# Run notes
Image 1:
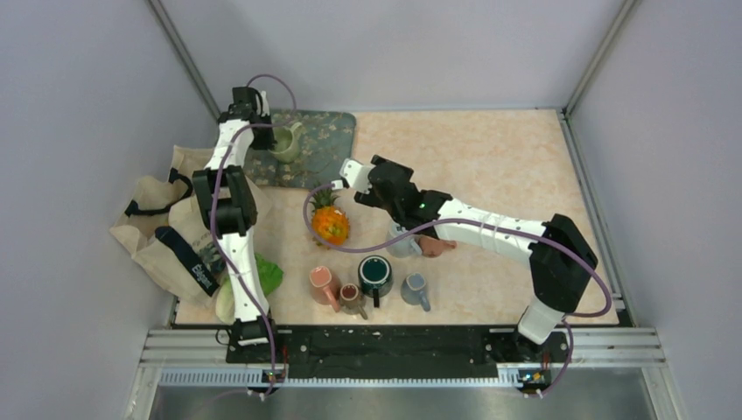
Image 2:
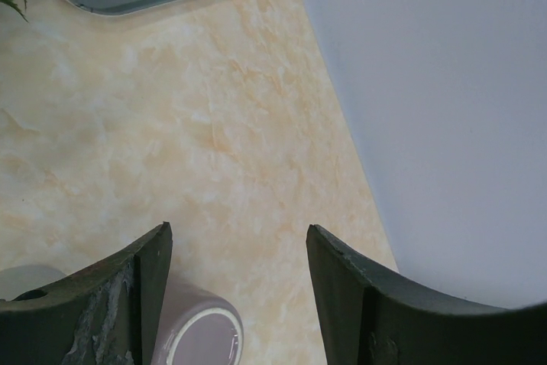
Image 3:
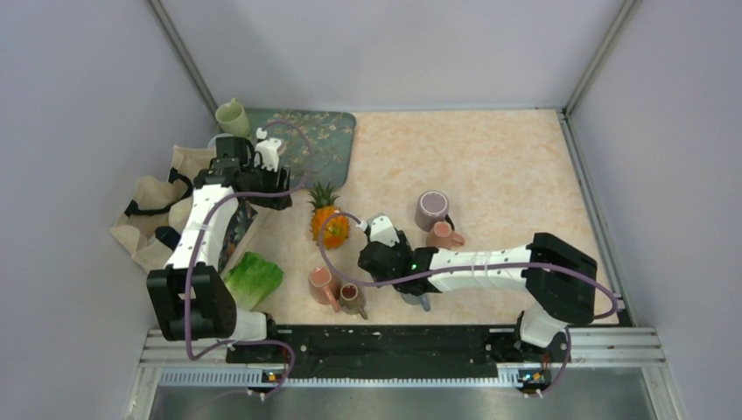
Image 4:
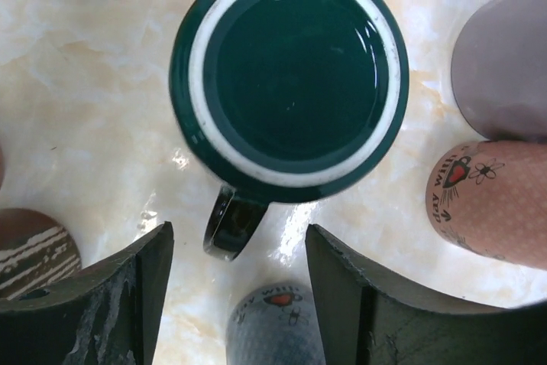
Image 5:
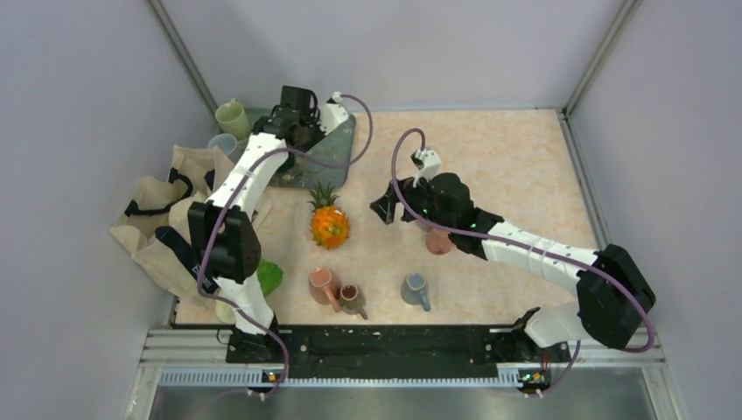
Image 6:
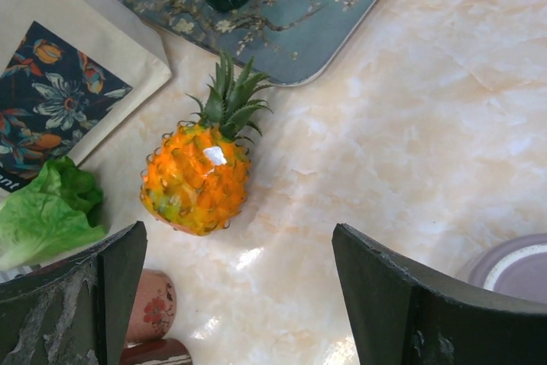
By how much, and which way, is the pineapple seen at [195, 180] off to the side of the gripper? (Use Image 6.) left 0.041 m
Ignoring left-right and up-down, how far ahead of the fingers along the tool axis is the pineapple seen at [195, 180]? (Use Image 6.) 0.109 m
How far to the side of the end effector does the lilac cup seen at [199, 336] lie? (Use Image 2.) left 0.032 m
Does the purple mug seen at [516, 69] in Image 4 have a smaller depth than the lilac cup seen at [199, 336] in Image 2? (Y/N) Y
